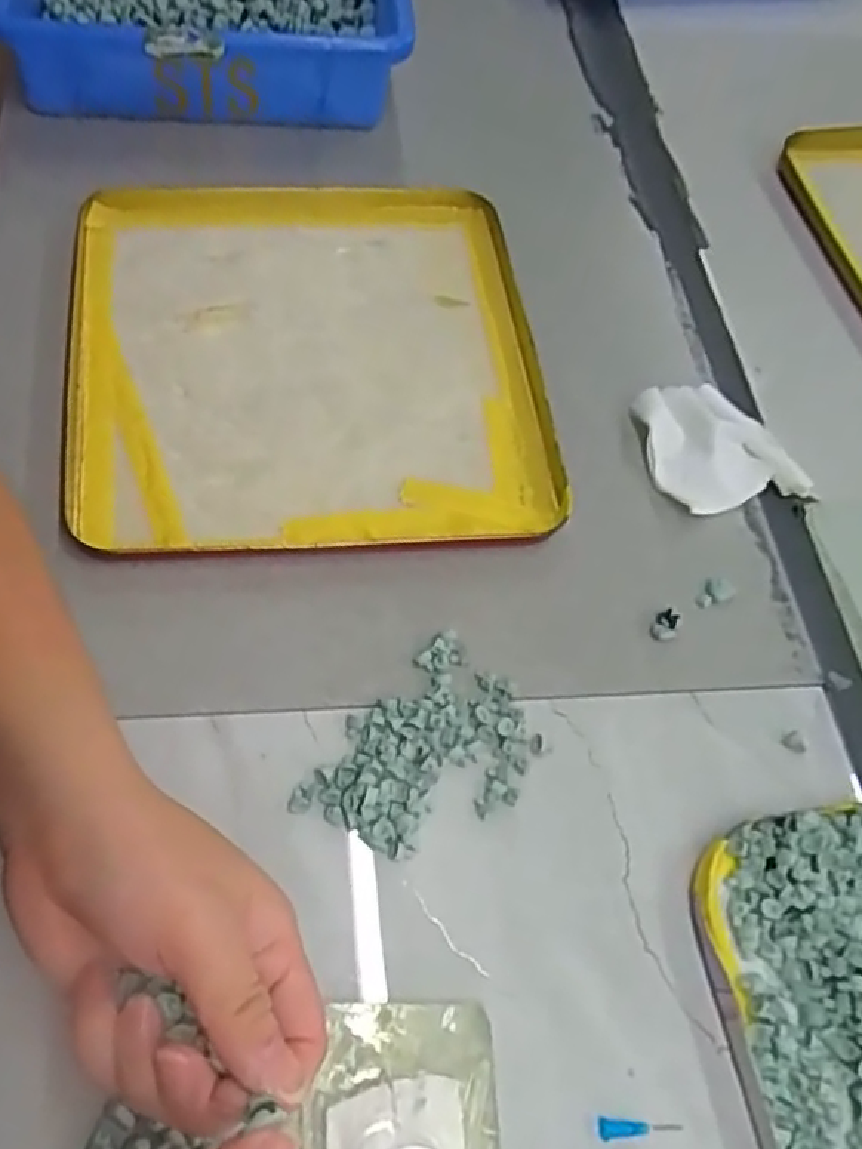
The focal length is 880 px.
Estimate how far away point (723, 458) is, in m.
0.447
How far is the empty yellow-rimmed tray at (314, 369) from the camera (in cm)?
47.1
